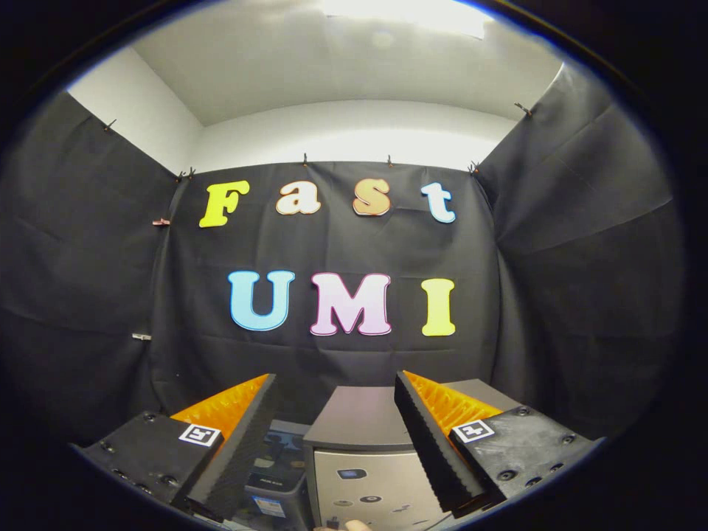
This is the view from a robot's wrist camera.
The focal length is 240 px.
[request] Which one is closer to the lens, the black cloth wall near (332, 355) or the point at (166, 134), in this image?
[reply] The black cloth wall near (332, 355).
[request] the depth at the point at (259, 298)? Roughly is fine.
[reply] 102 cm.
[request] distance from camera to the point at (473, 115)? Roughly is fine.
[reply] 170 cm.
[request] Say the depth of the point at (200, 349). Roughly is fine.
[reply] 91 cm.
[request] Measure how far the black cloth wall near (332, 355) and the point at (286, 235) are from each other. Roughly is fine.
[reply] 68 cm.
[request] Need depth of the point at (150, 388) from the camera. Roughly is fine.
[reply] 73 cm.
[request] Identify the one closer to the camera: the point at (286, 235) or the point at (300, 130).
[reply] The point at (286, 235).
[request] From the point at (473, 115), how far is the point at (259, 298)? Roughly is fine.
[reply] 257 cm.
